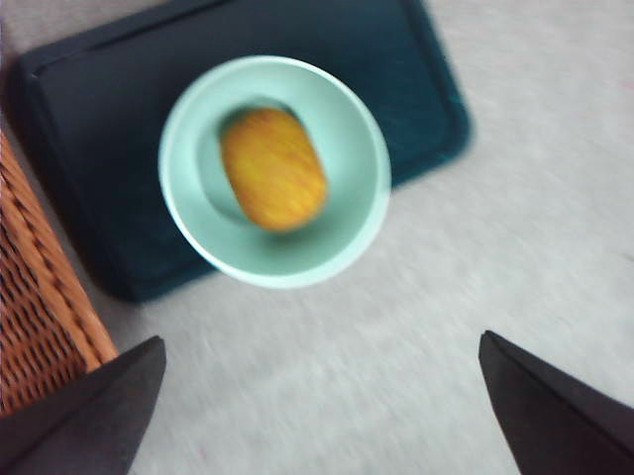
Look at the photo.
[request] if the hand moves 20 cm straight ahead, does it still fall short of the green bowl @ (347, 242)
(yes/no)
[reply] no
[request] What distance is the yellow-orange fruit from the robot's fingertips, in cm? Roughly is fine. Tell me briefly.
[reply] roughly 15 cm
[request] Please say if the green bowl is on the left or right of the tool. Tell me briefly.
[reply] Right.
